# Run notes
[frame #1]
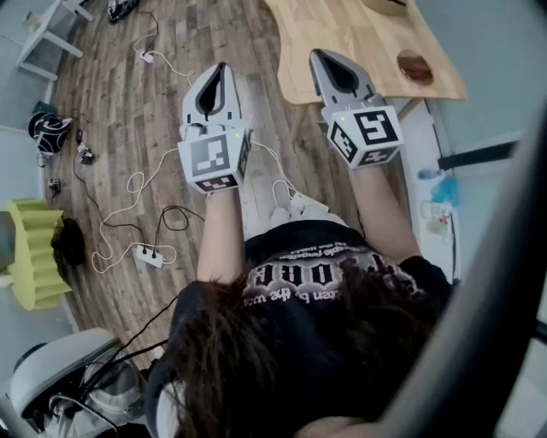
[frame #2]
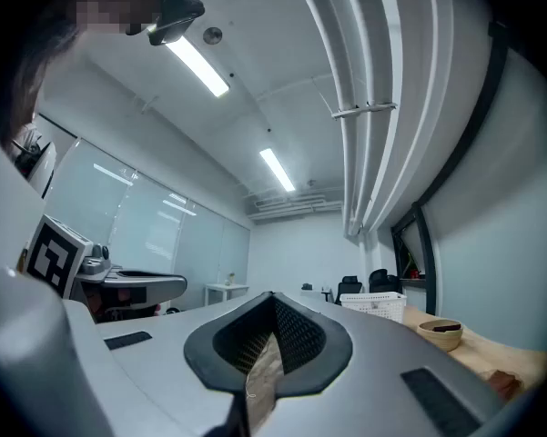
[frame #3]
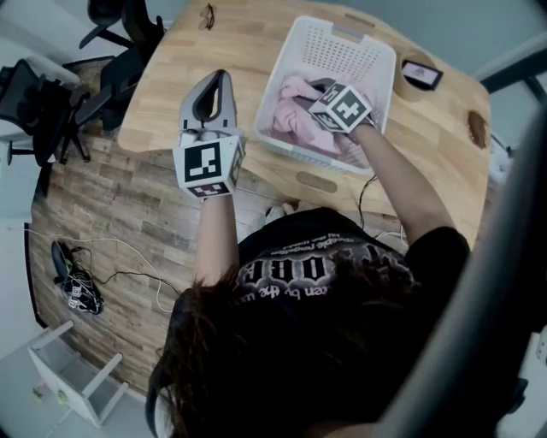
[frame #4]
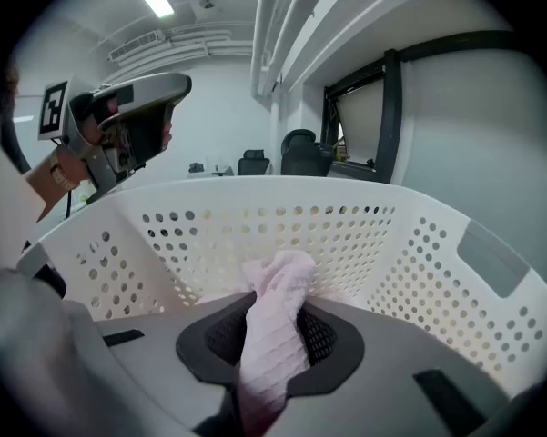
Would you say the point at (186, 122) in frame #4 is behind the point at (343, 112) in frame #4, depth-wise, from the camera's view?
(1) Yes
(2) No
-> 1
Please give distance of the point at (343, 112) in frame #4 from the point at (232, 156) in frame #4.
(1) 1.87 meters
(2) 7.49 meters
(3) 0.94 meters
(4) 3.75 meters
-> 1
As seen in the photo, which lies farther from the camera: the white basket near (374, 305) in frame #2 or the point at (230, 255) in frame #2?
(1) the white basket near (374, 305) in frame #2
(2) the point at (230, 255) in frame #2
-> 2
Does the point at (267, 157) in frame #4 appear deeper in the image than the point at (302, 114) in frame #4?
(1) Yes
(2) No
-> 1
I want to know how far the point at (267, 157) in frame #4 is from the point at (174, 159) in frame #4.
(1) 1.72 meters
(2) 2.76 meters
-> 1
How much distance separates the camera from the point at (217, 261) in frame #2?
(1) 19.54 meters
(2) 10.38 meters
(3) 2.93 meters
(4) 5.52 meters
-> 3
